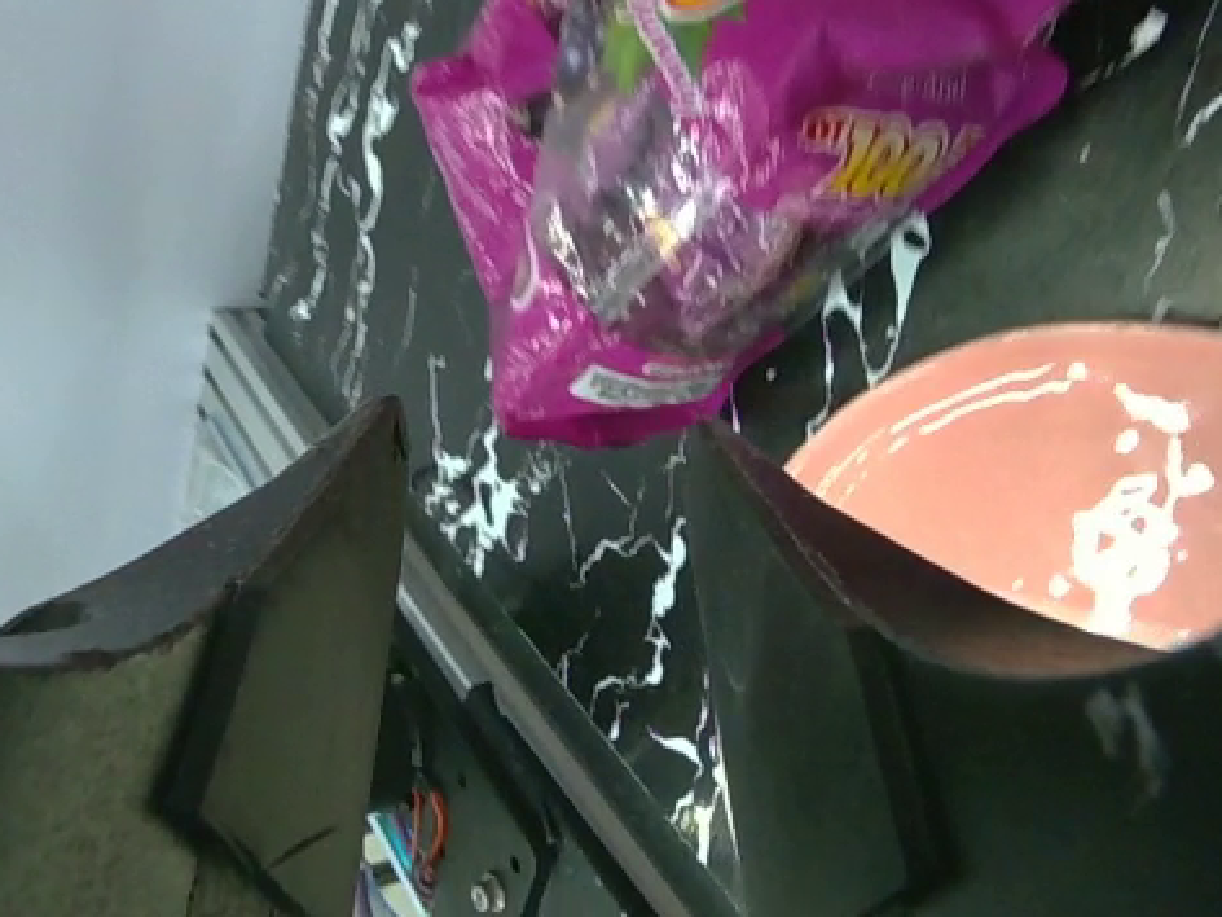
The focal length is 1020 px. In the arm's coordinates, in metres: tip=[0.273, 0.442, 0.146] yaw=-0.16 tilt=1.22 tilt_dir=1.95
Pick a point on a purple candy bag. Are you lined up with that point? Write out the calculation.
Purple candy bag: pixel (757, 47)
Where the gripper would land if it went straight down: (983, 418)
Offset right in the image ≈ -0.007 m
Offset up in the image ≈ 0.072 m
Image right, in the arm's axes = (cos(yaw), sin(yaw)) = (cos(-0.16), sin(-0.16)) = (0.987, -0.159)
Image up, in the arm's axes = (-sin(yaw), cos(yaw)) = (0.159, 0.987)
Move = offset right · image right + offset up · image up = -0.007 · (0.987, -0.159) + 0.072 · (0.159, 0.987) = (0.005, 0.072) m
Target = tip + move = (0.273, 0.442) + (0.005, 0.072) = (0.278, 0.514) m
Length of the move = √(0.005² + 0.072²) = 0.072 m
Lined up (within 0.02 m)? 0.072 ≥ 0.02, so no
